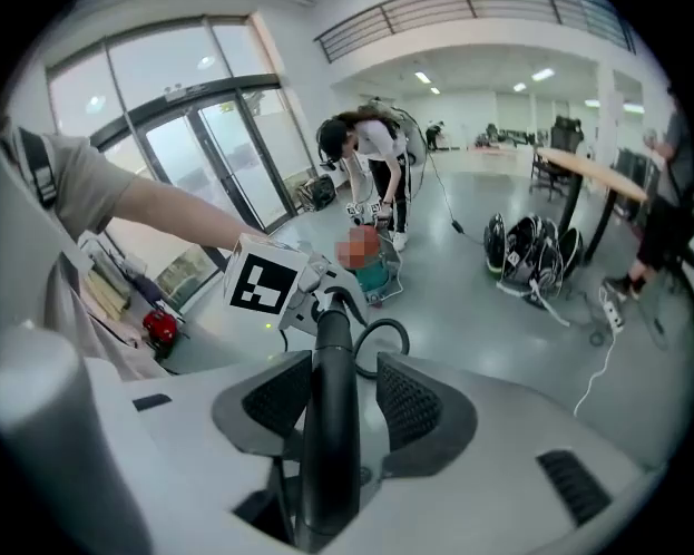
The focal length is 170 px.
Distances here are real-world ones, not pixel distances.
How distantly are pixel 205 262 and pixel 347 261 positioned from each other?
2.365 meters

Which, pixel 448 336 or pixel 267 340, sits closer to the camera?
pixel 448 336

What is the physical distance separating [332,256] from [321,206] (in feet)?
5.492

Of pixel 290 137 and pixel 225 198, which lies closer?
pixel 225 198

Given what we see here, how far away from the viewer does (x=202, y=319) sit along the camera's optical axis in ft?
5.314

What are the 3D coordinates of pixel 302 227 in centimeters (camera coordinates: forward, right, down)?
(257.3, -71.3, -79.4)

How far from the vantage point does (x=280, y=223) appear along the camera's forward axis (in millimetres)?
2923

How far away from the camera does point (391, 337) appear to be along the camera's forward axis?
3.143 ft

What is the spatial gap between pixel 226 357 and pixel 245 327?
1.013 ft

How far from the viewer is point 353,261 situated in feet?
3.153

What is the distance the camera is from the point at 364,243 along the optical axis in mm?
956

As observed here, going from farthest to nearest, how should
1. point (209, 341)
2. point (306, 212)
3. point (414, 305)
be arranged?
point (306, 212)
point (209, 341)
point (414, 305)

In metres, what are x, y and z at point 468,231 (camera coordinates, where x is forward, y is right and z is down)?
(1.408, 1.189, -0.444)

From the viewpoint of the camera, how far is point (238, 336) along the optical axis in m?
1.286

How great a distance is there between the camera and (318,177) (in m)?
2.870

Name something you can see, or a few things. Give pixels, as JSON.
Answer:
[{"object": "black hose", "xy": [330, 418]}]

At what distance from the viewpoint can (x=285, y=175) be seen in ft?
8.935

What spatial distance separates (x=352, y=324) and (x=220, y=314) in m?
1.524
